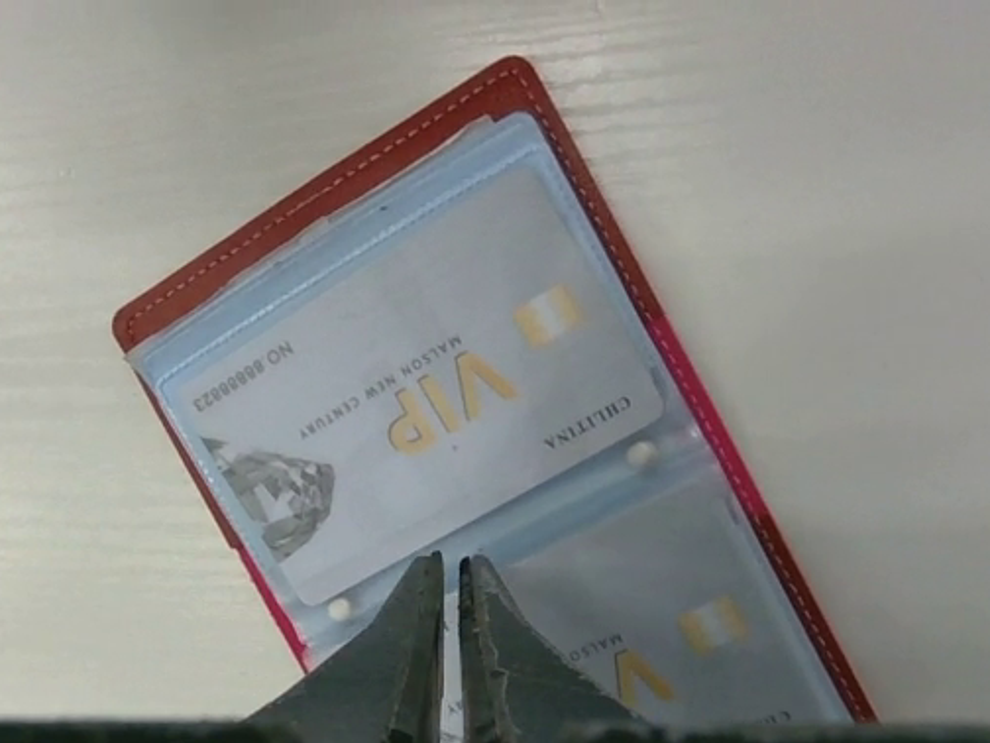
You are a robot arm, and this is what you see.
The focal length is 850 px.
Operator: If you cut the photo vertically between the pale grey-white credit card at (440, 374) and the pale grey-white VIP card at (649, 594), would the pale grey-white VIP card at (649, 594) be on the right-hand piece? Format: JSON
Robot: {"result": "yes"}
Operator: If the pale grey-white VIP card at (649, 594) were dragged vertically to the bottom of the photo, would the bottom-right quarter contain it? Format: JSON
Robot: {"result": "yes"}
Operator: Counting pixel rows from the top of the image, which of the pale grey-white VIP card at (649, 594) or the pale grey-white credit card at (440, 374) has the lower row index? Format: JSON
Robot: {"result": "the pale grey-white credit card"}
